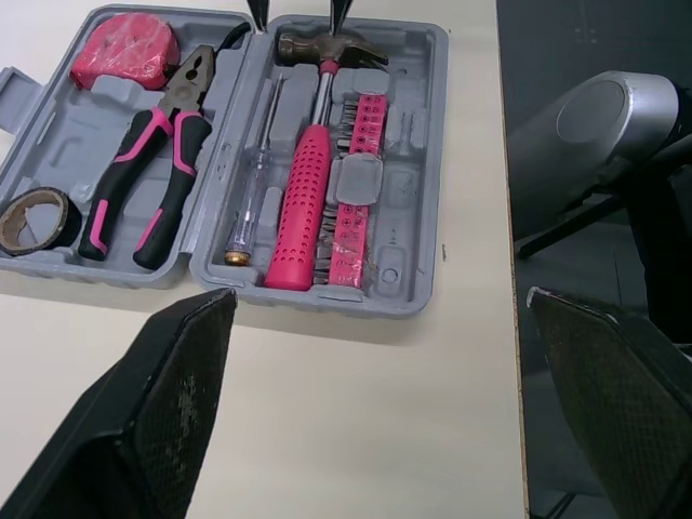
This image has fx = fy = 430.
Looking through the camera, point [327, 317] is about 8.4 in away.
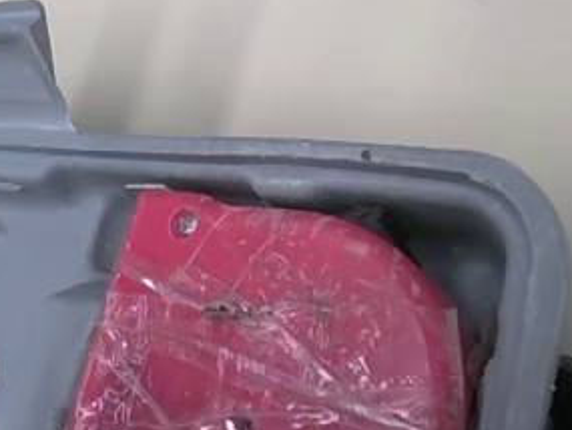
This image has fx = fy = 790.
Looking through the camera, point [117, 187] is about 5.0 in away.
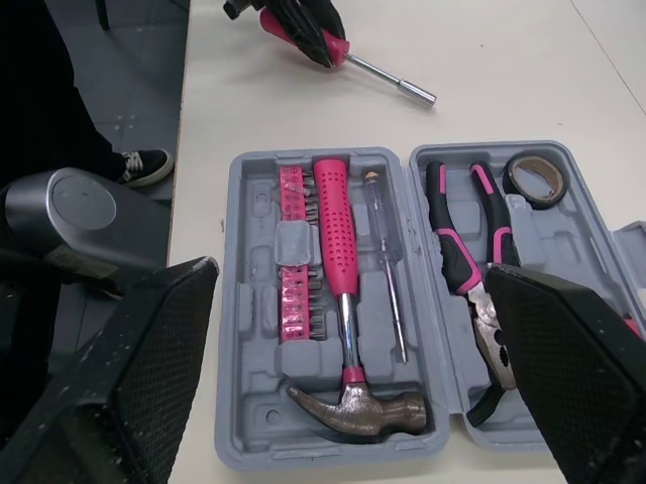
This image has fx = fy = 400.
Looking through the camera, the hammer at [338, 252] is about 9.7 in away.
